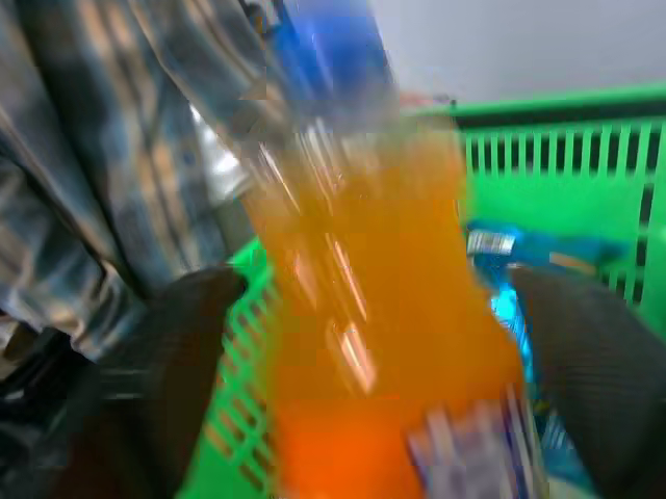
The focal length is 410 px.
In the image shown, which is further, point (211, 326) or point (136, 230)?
point (136, 230)

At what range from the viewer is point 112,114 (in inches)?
16.08

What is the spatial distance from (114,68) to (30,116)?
9.1cm

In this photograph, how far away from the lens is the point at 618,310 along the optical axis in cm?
7.3

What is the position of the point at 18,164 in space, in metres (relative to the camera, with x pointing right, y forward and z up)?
(-0.292, 0.375, 0.081)

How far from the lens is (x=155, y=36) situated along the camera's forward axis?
0.41 meters

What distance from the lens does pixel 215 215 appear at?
45.9 cm

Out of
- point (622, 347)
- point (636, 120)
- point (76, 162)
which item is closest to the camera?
point (622, 347)

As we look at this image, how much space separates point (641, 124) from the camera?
0.932 feet

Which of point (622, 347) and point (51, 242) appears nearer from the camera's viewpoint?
point (622, 347)

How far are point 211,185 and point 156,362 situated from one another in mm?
409

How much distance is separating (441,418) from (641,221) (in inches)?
12.76

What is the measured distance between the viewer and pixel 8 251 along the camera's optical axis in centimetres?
35.6

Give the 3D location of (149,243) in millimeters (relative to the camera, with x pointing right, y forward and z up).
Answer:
(-198, 440, 8)

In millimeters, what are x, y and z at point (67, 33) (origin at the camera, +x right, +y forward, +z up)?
(-249, 378, 204)

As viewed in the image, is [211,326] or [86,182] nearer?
[211,326]

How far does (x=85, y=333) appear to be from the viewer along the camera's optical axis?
395 mm

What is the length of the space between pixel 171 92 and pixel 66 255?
19.6 cm

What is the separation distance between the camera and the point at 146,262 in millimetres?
448

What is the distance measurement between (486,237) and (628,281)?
0.12 meters

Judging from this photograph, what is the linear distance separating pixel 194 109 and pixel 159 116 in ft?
0.12

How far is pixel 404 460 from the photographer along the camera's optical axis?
0.266ft

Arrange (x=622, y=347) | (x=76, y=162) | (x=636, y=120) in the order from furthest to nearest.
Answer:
1. (x=76, y=162)
2. (x=636, y=120)
3. (x=622, y=347)
